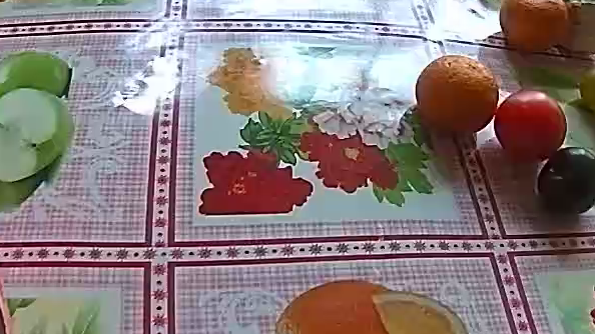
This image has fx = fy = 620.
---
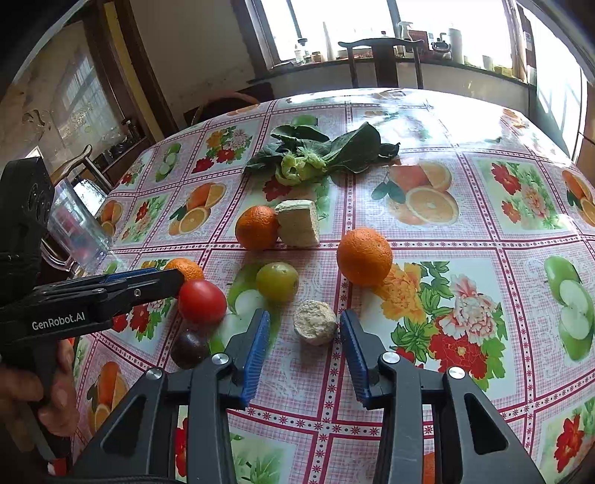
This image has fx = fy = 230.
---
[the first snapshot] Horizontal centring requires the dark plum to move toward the left.
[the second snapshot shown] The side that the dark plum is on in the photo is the left.
